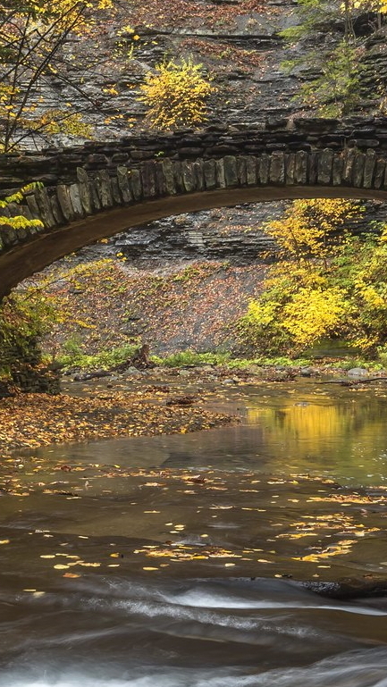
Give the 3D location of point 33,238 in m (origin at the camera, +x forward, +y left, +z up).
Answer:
(12.40, 2.62, 1.71)

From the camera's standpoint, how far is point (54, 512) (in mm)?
6041

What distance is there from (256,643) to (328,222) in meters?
26.9

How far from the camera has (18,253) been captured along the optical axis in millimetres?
12807

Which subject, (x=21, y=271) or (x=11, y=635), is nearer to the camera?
(x=11, y=635)

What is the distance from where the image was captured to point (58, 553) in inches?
190

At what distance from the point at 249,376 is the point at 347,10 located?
68.1 ft

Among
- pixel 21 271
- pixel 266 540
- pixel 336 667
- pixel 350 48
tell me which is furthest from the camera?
pixel 350 48

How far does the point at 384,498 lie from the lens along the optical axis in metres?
6.80

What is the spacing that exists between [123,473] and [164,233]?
26002mm

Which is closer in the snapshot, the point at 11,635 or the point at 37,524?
the point at 11,635

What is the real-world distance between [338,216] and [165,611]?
88.0 feet

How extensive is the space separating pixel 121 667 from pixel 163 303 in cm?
2750

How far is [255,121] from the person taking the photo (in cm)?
3407

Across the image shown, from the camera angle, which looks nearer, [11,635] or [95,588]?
[11,635]

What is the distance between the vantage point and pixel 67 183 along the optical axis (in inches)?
485

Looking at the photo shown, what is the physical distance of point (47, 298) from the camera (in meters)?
15.3

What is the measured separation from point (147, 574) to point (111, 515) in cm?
164

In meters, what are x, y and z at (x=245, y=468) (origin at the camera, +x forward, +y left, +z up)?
(8.62, -0.60, -1.45)

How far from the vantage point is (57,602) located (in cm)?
393

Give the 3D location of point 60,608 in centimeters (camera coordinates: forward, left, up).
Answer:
(386, 69, -137)

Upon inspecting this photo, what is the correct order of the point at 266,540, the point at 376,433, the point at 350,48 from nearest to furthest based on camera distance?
the point at 266,540 < the point at 376,433 < the point at 350,48

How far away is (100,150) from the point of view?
496 inches
